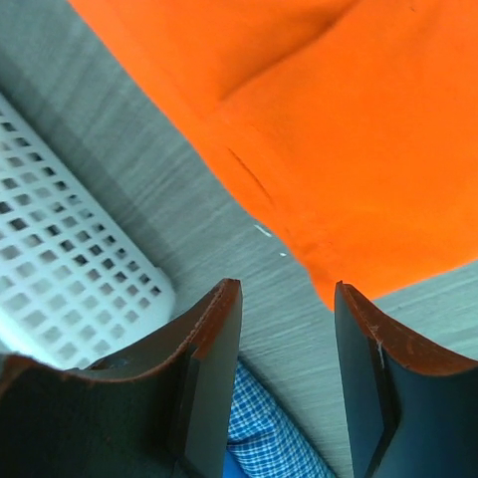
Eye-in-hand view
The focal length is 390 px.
if the hand moves 3 centimetres straight ahead, does it still fall short of the orange cloth at pixel (x=401, y=136) Answer: Yep.
What's the horizontal offset of the orange cloth at pixel (x=401, y=136) from the tool tip in this view? A rough figure will do. Say it as you would aloud. Answer: Right by five centimetres.
Where's the blue checked cloth at pixel (x=269, y=448) relative to the claw, left or right? Answer: Left.
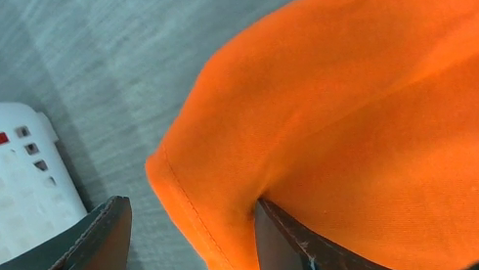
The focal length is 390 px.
What's the horizontal offset of the orange cloth at pixel (x=358, y=111) from the tool tip in this view? A rough figure will do. Say it as you would aloud. Answer: Right by five centimetres.
